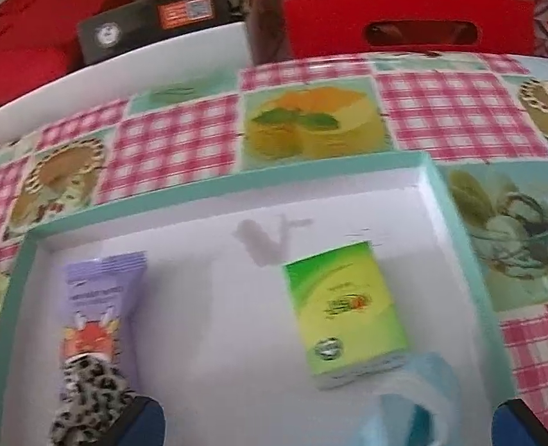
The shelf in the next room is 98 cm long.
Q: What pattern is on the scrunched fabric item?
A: It has a black and pale leopard-like spotted pattern.
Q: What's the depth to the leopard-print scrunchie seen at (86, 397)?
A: About 5.5 in
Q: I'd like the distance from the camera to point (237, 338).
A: About 8.1 in
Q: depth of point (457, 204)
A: About 9.4 in
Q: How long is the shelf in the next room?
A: The shelf in the next room is 98 cm long.
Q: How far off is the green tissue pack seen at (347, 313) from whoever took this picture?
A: About 7.0 in
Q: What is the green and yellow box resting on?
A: It is resting on the white bottom of the tray.
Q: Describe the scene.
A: A white tray with a teal rim sits on a tablecloth with checks and food pictures. Inside it are a purple packet, a spotted fabric item, a green and yellow box and a light blue item. Red and black objects are visible in the background.
